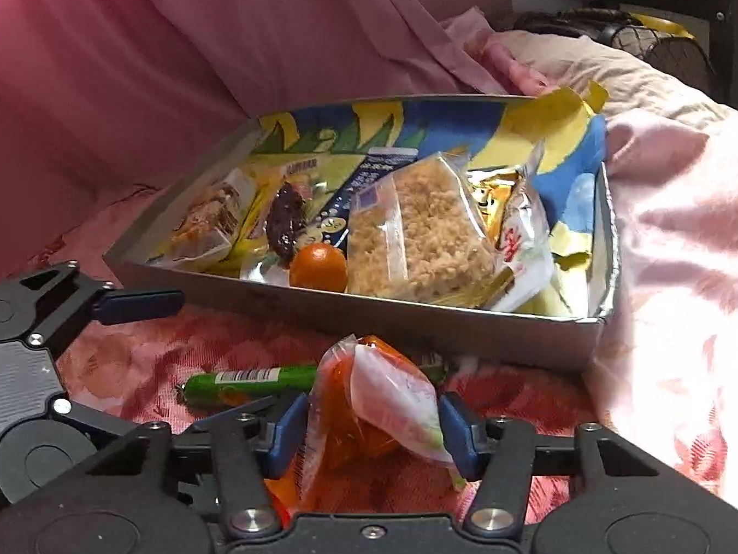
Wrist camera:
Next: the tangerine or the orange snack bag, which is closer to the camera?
The orange snack bag.
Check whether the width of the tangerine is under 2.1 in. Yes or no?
Yes.
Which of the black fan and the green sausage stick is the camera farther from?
The black fan.
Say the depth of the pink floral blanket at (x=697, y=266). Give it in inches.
Around 7.2 in.
